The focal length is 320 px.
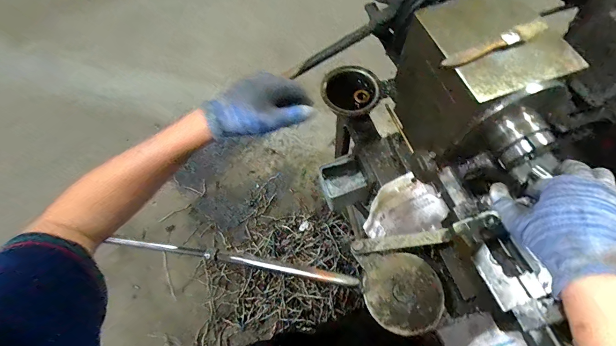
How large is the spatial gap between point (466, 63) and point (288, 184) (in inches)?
42.44

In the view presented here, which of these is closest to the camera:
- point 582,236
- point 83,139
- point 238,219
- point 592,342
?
point 592,342

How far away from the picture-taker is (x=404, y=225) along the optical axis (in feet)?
2.072

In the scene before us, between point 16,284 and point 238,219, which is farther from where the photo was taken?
point 238,219

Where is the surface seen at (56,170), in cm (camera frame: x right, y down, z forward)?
(-32.6, -0.3, 41.1)

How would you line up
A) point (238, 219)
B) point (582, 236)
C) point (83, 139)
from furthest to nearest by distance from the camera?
point (238, 219)
point (83, 139)
point (582, 236)

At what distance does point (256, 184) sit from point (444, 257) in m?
1.088

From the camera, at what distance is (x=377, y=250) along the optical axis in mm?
435

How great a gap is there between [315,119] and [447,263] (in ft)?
3.770

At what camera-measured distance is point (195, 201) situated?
1441 millimetres

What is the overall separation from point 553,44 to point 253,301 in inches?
46.10

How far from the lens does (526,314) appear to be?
0.423 metres

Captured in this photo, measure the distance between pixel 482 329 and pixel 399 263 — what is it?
21.7cm

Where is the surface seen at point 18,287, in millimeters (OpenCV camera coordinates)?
(-241, 96, 264)

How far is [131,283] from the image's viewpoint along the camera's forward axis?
127.2 centimetres

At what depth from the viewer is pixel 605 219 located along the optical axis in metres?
0.265

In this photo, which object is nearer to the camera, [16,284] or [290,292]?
[16,284]

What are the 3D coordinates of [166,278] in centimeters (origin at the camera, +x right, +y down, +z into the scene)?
(-56.9, 42.8, 128.0)

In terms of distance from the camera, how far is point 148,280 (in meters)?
1.274

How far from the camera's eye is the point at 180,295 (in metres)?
1.262

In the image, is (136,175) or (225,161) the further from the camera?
(225,161)

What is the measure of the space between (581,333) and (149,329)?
1354 millimetres

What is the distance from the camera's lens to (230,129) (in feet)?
1.128
